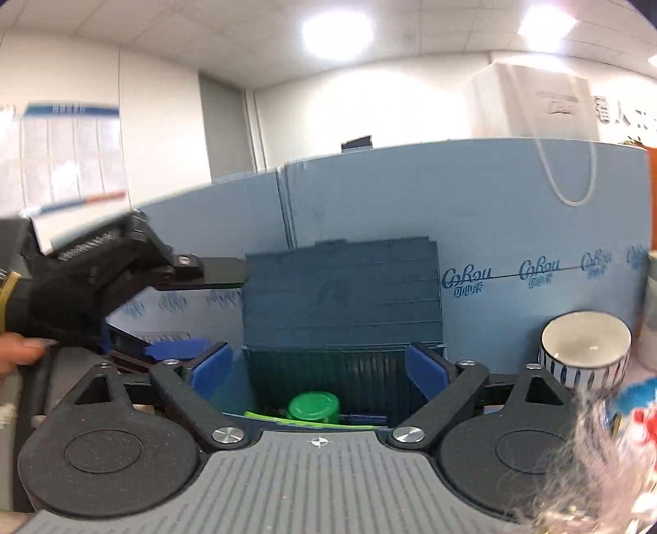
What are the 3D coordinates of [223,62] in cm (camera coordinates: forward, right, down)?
(265.6, -102.3, -230.2)

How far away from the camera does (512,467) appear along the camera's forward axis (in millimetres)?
40

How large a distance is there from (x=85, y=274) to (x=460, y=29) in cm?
371.6

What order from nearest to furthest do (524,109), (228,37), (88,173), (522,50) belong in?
(524,109), (88,173), (228,37), (522,50)

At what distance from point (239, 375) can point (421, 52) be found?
4.074m

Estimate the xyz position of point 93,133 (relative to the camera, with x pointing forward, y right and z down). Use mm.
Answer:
(1625, -1643, -1022)

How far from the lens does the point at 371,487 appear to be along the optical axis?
0.137 ft

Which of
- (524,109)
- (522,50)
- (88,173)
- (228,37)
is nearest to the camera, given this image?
(524,109)

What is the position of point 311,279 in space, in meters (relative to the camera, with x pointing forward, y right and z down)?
(0.306, -0.006, 0.007)

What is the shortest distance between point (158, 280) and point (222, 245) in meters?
0.217

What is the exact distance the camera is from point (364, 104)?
11.049 feet

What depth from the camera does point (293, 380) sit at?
316 millimetres

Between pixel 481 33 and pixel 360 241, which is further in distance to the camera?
pixel 481 33

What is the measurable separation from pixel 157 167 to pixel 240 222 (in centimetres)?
248.0

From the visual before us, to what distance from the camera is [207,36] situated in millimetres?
2032

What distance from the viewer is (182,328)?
0.406m

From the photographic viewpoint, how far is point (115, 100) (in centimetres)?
176.3

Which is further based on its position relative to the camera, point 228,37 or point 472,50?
point 472,50

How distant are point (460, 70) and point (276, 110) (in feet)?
8.161

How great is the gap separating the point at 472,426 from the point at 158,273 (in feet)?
0.483

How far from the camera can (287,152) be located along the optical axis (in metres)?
3.796

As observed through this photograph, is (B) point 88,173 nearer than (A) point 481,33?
Yes

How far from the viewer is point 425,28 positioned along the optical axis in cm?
230.3
